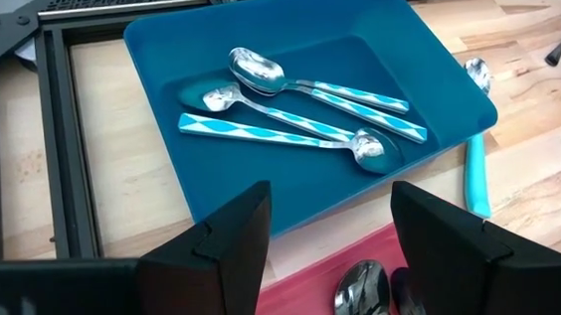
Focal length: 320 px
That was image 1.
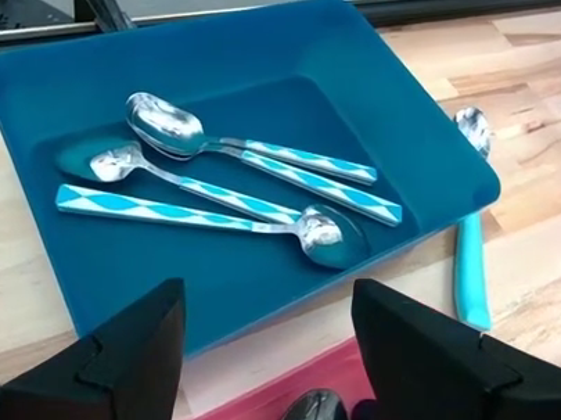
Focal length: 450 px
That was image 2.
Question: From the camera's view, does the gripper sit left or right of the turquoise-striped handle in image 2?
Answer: left

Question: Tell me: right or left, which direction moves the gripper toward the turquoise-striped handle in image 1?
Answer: right

